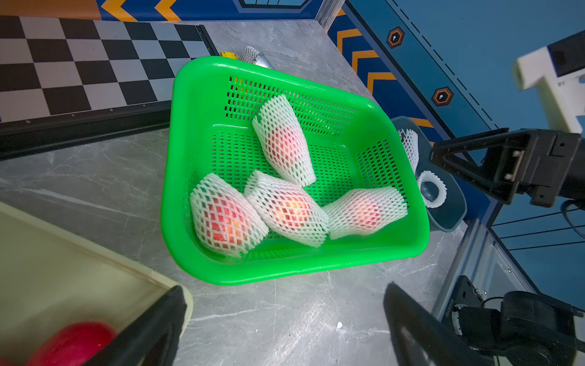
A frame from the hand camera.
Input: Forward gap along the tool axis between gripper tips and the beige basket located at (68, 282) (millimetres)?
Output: Estimated 76mm.
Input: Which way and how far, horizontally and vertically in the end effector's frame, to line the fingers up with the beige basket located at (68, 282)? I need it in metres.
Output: To line the gripper up with the beige basket located at (68, 282) in its own frame, it should move 0.218m to the left and 0.090m down.
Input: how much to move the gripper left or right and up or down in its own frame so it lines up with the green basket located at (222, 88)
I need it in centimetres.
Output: Move the gripper 9.2cm to the left and 6.5cm up.
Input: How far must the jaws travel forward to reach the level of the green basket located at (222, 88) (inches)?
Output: 10.2in or so.
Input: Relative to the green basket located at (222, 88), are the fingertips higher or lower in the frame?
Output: The fingertips are lower in the frame.
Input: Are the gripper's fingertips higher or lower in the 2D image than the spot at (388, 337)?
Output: In the 2D image, the gripper's fingertips appear higher than the spot at (388, 337).
